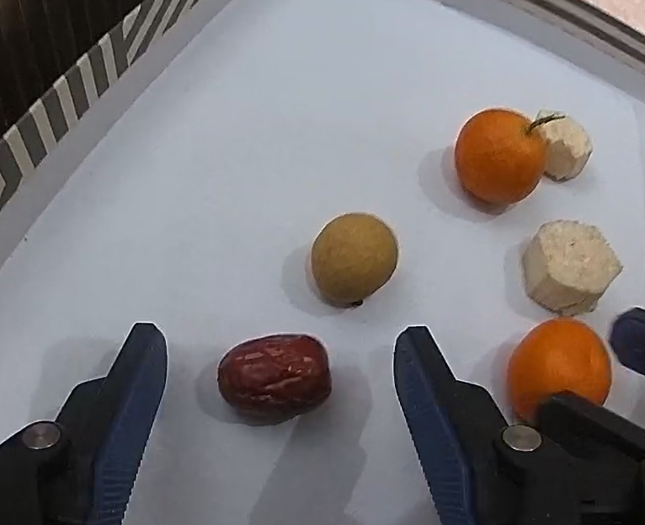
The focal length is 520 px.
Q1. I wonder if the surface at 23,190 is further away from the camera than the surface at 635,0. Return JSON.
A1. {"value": false}

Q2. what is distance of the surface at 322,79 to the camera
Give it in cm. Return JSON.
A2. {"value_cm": 19.3}

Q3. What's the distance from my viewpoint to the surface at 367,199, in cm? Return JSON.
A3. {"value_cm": 16.9}

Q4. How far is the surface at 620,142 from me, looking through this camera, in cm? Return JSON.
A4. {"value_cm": 21.3}

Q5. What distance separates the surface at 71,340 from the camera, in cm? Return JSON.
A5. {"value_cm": 12.9}

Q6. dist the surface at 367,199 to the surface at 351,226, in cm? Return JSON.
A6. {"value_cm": 3.4}

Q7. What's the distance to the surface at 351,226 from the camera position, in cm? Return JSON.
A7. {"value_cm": 13.8}

